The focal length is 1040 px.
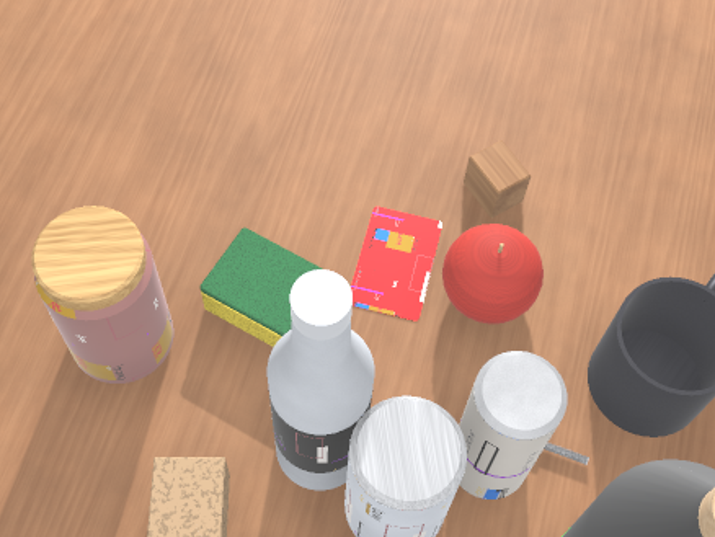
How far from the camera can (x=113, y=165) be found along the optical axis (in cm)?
79.8

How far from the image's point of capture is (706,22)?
2.906 feet

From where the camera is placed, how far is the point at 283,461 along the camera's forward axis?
668mm

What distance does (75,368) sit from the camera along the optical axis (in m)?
0.721

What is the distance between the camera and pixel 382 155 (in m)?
0.811

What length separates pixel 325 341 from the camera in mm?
508

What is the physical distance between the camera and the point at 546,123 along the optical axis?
83.1cm
